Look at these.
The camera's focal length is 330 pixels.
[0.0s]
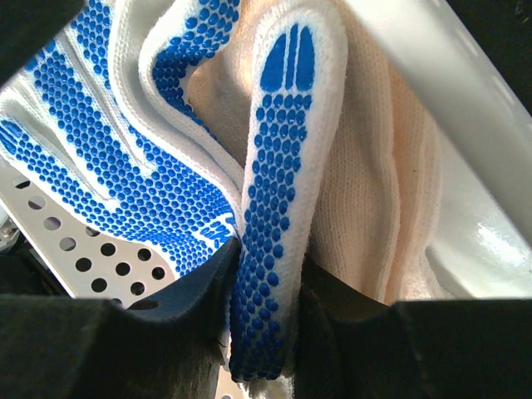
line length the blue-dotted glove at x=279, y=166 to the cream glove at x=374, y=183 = 37 millimeters
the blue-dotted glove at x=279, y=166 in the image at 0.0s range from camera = 86 millimeters
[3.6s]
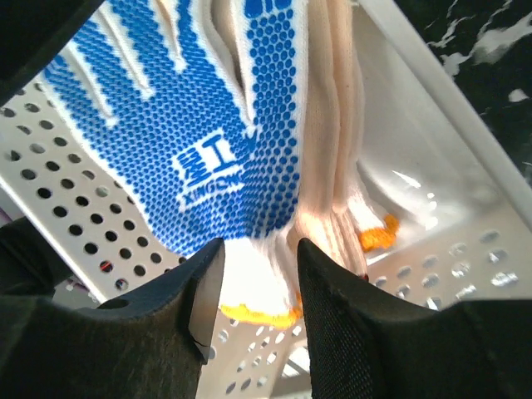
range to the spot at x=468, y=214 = 170 millimeters
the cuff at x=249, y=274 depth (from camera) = 165 millimeters
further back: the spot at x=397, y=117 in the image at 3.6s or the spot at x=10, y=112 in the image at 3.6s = the spot at x=10, y=112 in the image at 3.6s
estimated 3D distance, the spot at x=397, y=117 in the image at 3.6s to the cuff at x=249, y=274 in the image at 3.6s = 109 millimeters
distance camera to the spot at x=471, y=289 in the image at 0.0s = 119 millimeters
